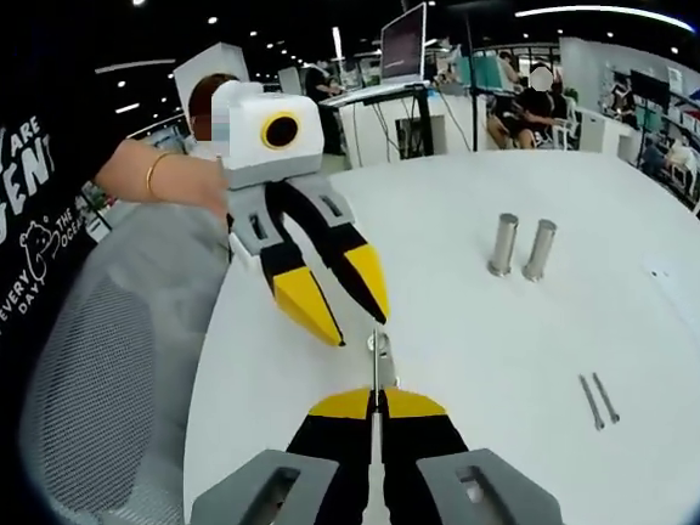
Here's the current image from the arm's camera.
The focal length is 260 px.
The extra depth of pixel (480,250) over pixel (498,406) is 129 mm.
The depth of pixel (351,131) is 1855 mm.
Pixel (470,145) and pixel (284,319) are 2146 mm apart.
